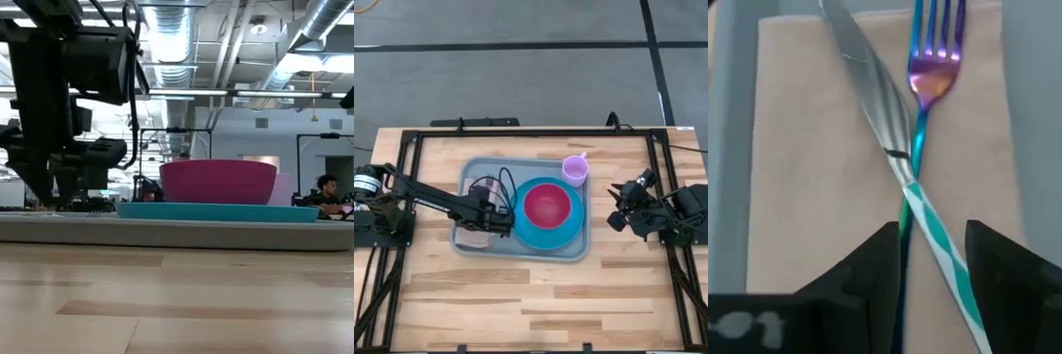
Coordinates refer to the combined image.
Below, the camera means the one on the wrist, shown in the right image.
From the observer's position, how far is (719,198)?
142 mm

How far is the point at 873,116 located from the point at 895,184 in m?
0.032

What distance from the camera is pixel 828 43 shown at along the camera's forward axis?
16.5cm

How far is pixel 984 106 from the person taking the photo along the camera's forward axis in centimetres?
14.4

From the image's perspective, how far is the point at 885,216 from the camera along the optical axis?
5.54 inches

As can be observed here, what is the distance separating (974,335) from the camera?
0.386ft

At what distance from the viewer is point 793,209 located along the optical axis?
0.147 meters

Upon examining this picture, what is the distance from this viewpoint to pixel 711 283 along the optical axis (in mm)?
136

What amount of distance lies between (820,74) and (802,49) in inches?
0.65

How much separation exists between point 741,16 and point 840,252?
0.414ft

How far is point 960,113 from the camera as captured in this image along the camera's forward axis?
146 millimetres

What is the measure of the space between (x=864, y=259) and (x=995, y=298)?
35mm

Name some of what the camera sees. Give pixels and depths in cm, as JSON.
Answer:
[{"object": "fork", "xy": [933, 49], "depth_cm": 15.1}, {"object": "knife", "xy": [870, 73], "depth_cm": 14.9}, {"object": "beige napkin", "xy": [816, 196], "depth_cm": 14.8}]

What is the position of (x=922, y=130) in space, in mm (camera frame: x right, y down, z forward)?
(17, -21, 143)

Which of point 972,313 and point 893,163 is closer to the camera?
point 972,313

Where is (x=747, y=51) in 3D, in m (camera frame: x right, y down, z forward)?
(-0.067, -0.062, 0.162)

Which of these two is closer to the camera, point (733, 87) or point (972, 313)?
point (972, 313)
